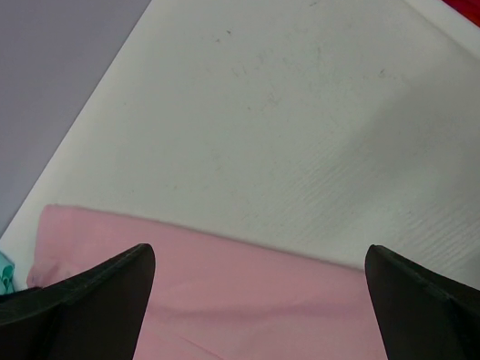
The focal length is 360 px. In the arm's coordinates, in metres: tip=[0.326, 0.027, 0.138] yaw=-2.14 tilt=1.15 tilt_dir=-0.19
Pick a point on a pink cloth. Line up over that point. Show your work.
Pink cloth: at (260, 334)
Spot straight below the gripper: (377, 250)
Offset right in the image ≈ -0.105 m
Offset up in the image ≈ -0.072 m
Image right, in the arm's axes = (cos(yaw), sin(yaw)) = (cos(-2.14), sin(-2.14)) = (-0.539, -0.842)
Image up, in the arm's axes = (-sin(yaw), cos(yaw)) = (0.842, -0.539)
Move = offset right * image right + offset up * image up = -0.105 * (-0.539, -0.842) + (-0.072) * (0.842, -0.539) = (-0.004, 0.127) m
Target = tip + move = (0.326, 0.027) + (-0.004, 0.127) = (0.322, 0.154) m
Length of the move = sqrt((-0.004)^2 + 0.127^2) = 0.127 m
Lined up before the move (within 0.02 m)? 0.127 >= 0.02, so no
